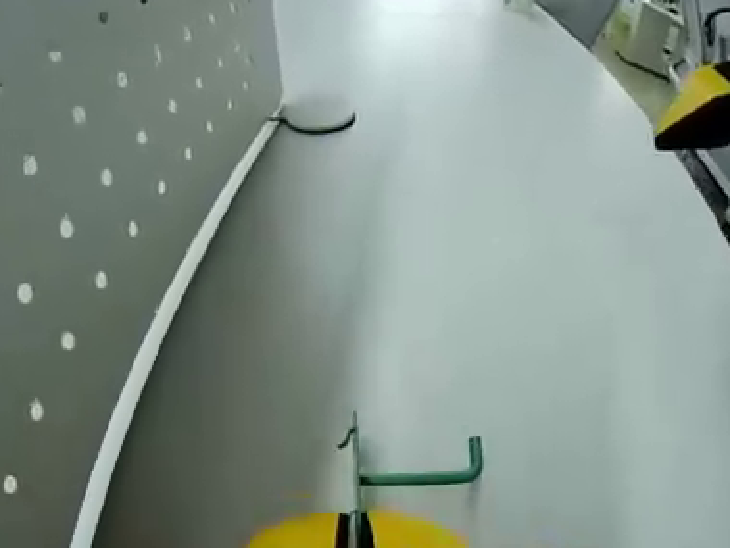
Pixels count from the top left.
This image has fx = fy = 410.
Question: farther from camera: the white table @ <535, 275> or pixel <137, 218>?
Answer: the white table @ <535, 275>

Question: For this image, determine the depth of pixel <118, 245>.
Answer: 5.2 inches

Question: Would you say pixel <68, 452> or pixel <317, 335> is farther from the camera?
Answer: pixel <317, 335>

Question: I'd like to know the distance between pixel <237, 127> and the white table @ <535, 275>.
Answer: 7.3 inches

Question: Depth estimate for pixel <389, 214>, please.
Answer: 8.6 inches

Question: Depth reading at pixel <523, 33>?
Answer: 19.8 inches

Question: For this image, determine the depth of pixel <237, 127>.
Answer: 8.8 inches

